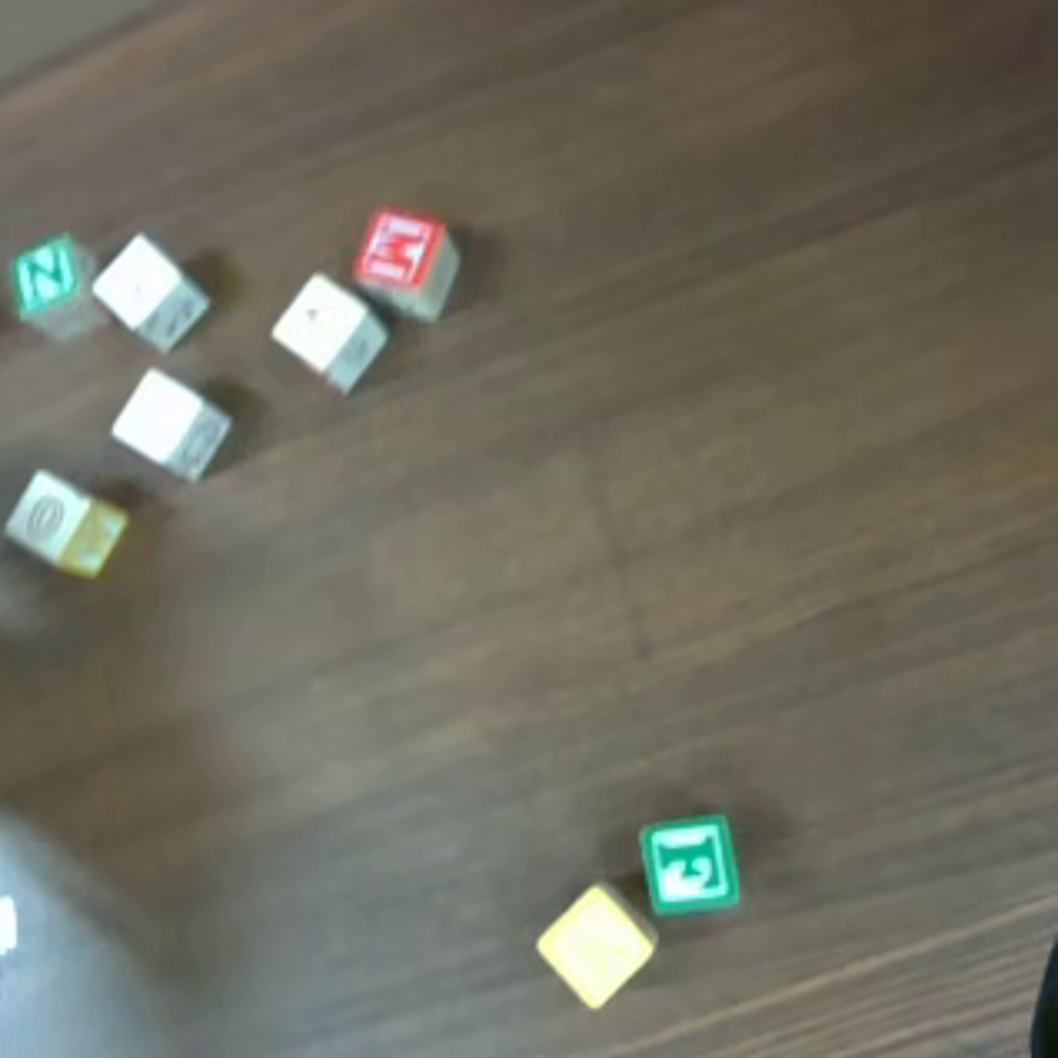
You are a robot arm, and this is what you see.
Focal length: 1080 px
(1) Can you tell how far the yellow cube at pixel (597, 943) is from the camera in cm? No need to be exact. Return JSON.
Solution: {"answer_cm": 37}
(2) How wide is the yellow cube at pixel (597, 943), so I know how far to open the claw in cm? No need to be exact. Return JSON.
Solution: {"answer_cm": 3}
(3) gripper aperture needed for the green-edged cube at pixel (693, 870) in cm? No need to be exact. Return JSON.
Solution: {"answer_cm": 3}
